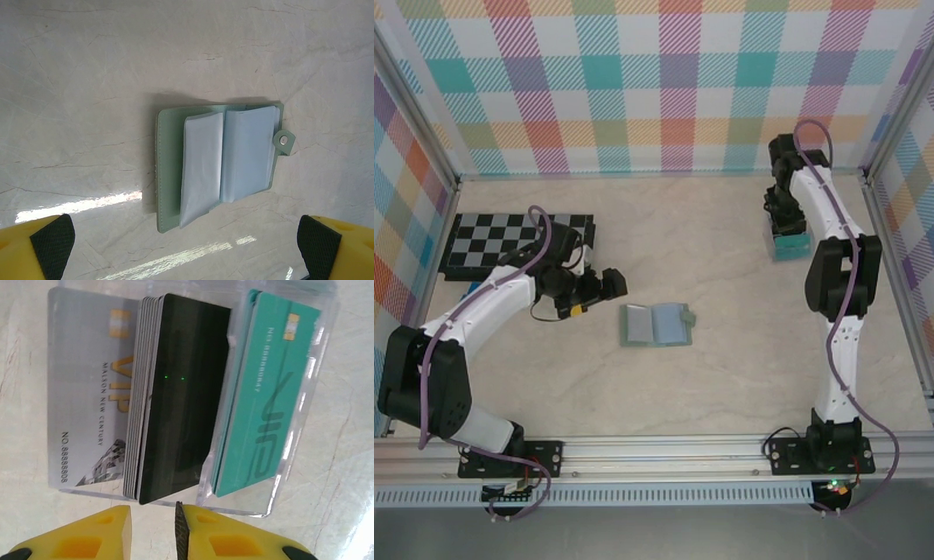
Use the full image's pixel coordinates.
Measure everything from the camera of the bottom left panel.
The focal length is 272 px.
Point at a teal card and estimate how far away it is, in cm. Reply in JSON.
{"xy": [270, 388], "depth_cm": 12.1}
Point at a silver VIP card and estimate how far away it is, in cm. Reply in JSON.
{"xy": [88, 381], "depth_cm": 11.4}
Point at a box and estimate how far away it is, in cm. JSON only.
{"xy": [291, 388], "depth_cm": 13.1}
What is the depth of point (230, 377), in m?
0.110
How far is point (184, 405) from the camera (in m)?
0.114
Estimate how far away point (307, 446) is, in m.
0.156
